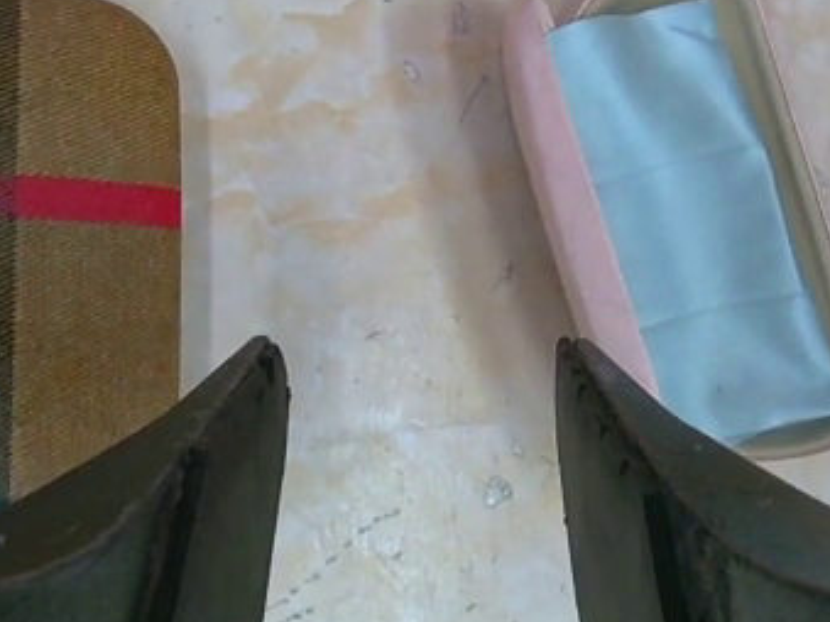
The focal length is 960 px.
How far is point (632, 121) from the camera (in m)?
0.301
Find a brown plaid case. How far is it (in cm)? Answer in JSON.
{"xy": [37, 336], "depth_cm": 20.5}
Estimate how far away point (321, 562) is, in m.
0.265
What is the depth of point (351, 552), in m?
0.268
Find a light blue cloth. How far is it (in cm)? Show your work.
Pixel: (674, 148)
Opposite edges: (633, 16), (765, 429)
Apparent size = √((765 - 633)² + (429 - 16)²) = 434 px
Real size ≈ 13.5 cm
Distance = focal length · real size / apparent size = 960 · 13.5 / 434 = 29.9 cm
